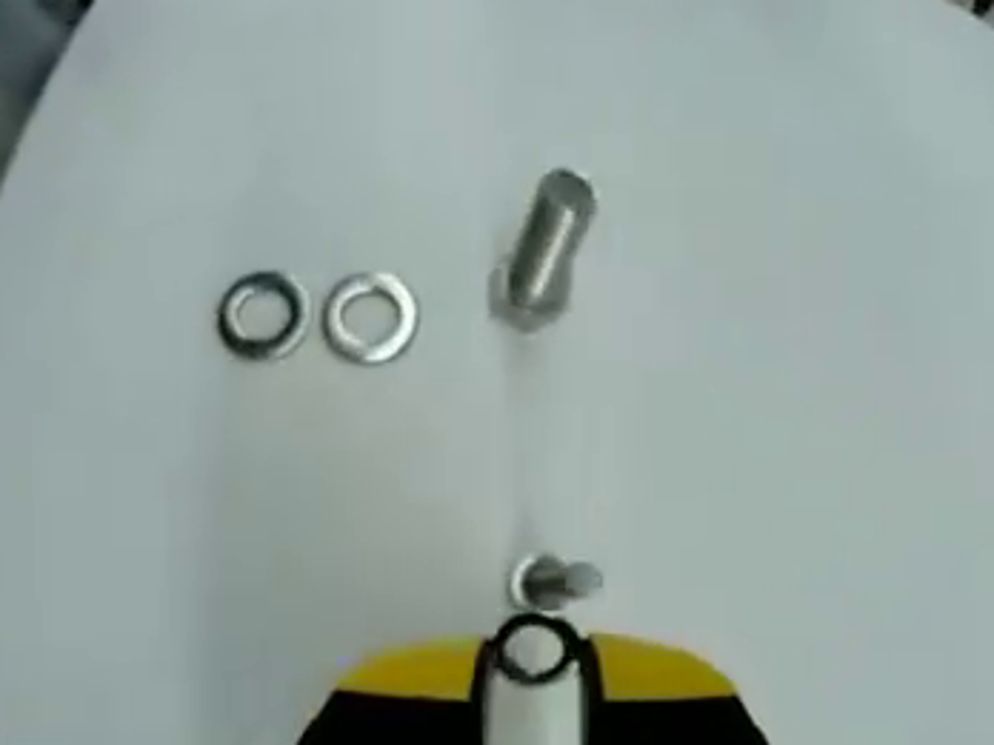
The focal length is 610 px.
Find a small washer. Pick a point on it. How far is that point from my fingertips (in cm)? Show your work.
Where the fingertips would meet: pixel (534, 649), depth ≈ 12.5 cm
Small washer: pixel (367, 286), depth ≈ 22.0 cm
Forward = object depth - fingertip depth = 22.0 - 12.5 = 9.5 cm
Right of the fingertips ≈ -6.0 cm
Down from the fingertips ≈ -9.4 cm
Total distance = √(forward² + right² + down²) = √(9.5² + (-6.0)² + (-9.4)²) = 14.6 cm
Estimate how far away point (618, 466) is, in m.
0.213
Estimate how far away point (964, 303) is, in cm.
28.5
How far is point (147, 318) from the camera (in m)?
0.201
